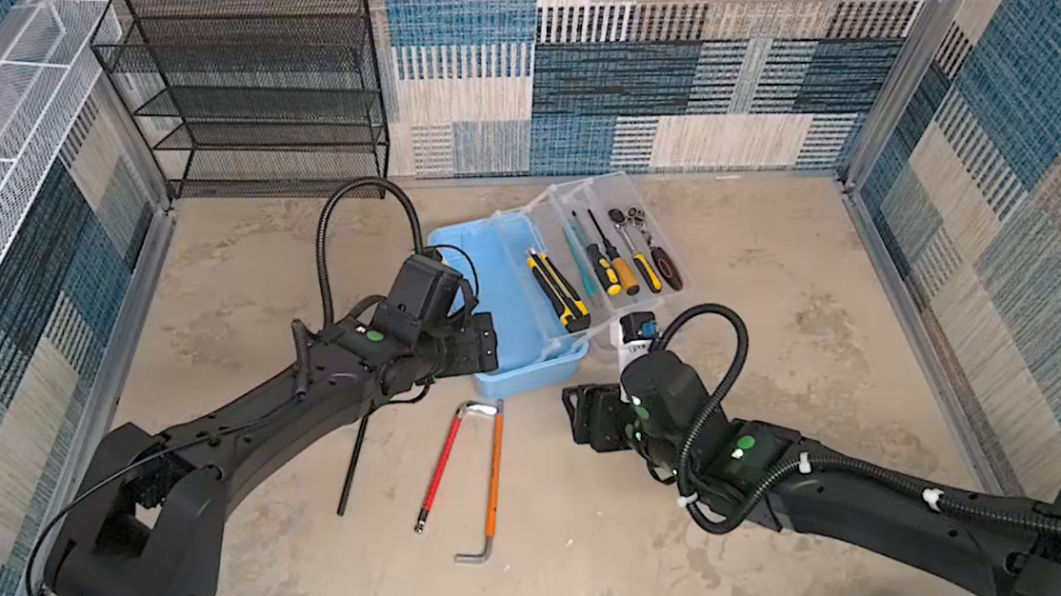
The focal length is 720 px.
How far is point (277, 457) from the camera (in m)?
0.54
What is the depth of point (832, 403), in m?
0.97
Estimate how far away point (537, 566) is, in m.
0.84
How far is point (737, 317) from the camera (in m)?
0.69
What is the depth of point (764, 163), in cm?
126.5
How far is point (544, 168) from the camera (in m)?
1.26
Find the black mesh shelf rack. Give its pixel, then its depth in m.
(237, 91), 1.125 m
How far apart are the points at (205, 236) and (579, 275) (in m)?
0.61
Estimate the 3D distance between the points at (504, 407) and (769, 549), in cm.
35.8
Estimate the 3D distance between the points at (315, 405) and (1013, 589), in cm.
47.1
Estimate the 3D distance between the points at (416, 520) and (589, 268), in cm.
38.2
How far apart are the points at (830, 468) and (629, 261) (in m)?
0.44
